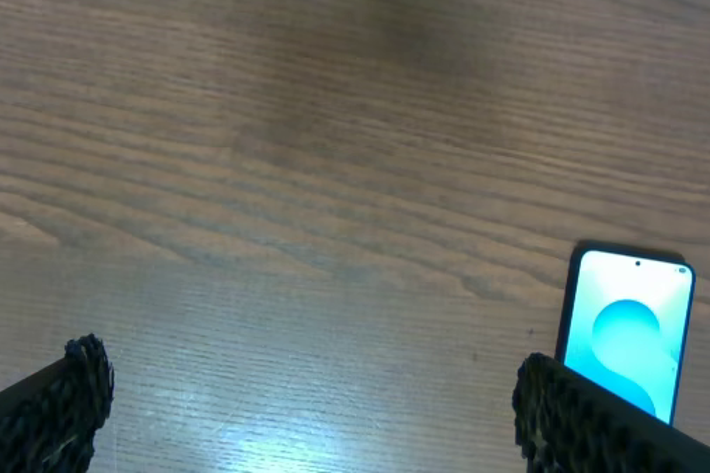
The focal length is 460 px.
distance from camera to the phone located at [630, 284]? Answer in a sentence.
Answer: Along the camera's viewing axis, the phone is 0.275 m out.
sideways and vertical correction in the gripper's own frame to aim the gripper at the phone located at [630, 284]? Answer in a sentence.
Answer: The in-plane displacement from the gripper axis to the phone located at [630, 284] amounts to 0.193 m right and 0.083 m down.
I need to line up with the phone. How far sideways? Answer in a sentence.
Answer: The left-right offset of the phone with respect to the end effector is 0.193 m right.
